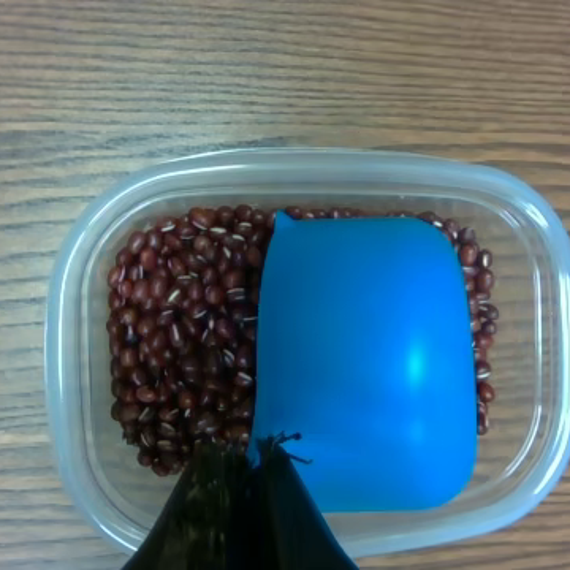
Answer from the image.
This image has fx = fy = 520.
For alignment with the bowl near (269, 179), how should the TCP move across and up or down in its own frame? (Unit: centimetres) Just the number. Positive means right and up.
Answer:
(+0, +4)
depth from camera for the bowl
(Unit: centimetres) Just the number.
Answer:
15
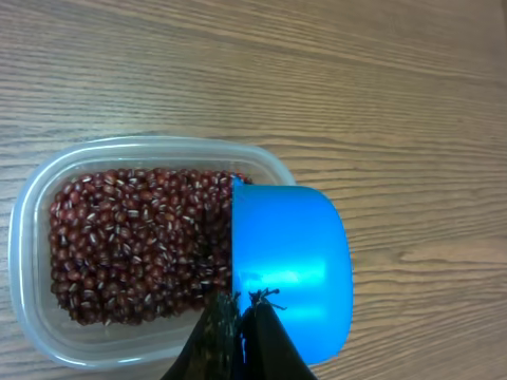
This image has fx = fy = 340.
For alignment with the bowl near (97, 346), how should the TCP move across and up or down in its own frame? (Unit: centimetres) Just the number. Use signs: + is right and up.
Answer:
(-8, -7)
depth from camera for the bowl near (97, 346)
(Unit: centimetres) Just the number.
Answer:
17
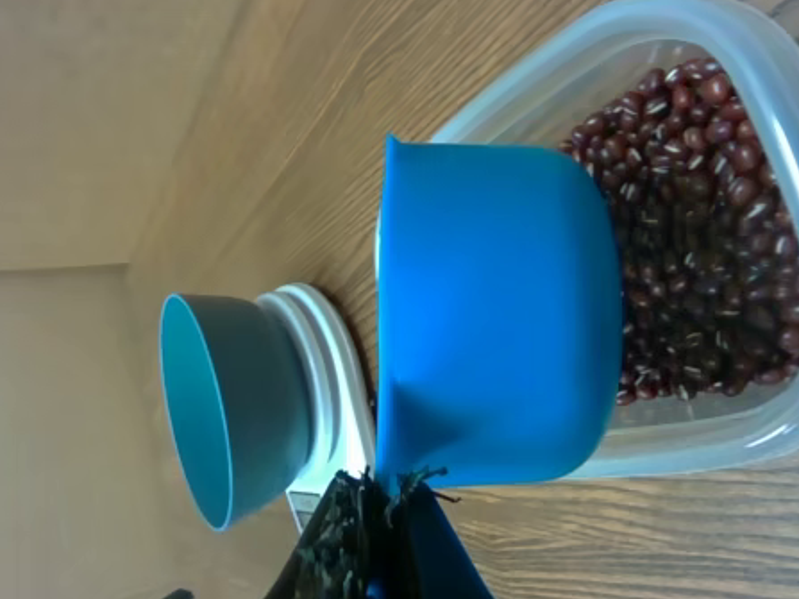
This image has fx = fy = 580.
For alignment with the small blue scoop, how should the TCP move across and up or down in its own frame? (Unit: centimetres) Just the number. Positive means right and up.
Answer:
(+2, +2)
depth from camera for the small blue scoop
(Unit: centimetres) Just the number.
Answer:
11
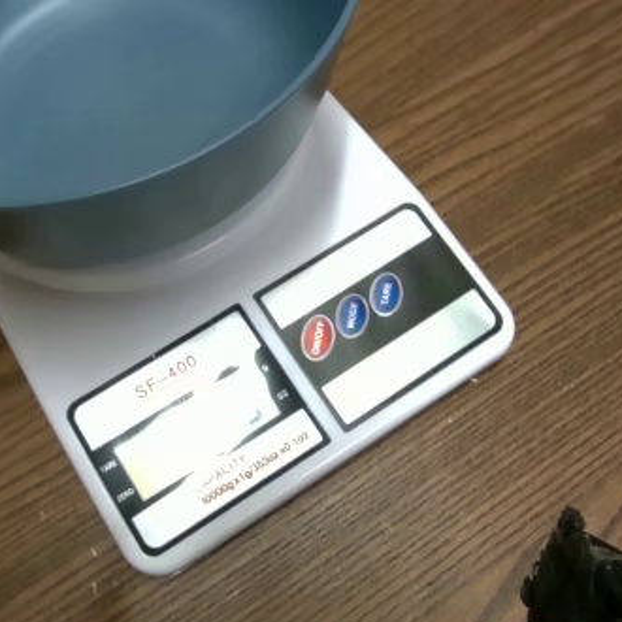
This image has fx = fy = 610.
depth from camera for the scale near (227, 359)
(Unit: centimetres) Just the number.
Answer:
20
